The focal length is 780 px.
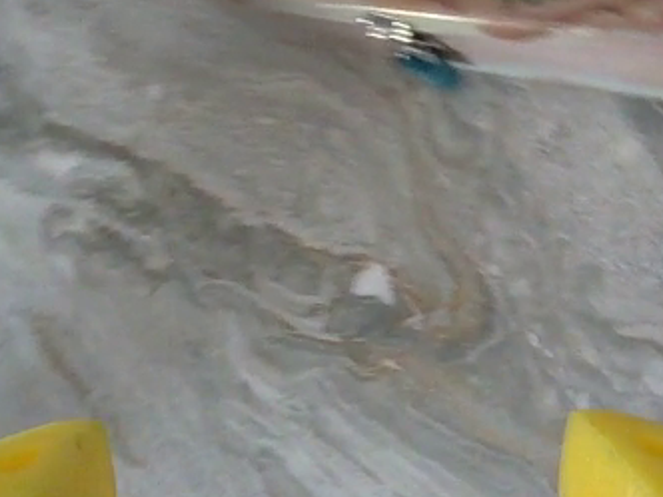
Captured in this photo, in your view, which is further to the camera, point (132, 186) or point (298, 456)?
point (132, 186)

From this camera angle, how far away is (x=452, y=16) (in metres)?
0.272

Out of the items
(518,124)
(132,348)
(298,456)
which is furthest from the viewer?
(132,348)

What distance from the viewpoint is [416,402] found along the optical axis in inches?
14.03

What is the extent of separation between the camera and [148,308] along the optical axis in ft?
1.421

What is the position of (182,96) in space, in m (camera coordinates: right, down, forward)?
(-0.085, -0.086, 0.436)

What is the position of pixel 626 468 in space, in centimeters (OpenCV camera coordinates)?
(2.8, 2.1, 7.8)

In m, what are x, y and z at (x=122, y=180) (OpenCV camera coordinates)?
(-0.121, -0.040, 0.451)

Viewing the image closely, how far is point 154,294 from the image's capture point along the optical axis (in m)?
0.432

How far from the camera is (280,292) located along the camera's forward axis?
395 mm

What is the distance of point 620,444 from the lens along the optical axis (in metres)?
0.083

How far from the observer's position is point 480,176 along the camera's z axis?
35.1 cm

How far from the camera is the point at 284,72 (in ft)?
1.330

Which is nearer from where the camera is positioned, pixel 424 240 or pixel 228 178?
pixel 424 240

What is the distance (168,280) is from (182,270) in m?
0.011

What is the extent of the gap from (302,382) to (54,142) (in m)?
0.225

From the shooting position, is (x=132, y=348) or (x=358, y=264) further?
(x=132, y=348)

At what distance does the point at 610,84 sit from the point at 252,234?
190 mm

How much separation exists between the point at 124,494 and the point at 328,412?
131 millimetres

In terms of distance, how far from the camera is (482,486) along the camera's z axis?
34.0cm

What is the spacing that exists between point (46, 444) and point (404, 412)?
11.20 inches

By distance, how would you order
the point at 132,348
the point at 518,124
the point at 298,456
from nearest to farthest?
the point at 518,124 < the point at 298,456 < the point at 132,348

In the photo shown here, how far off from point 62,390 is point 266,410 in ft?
0.449
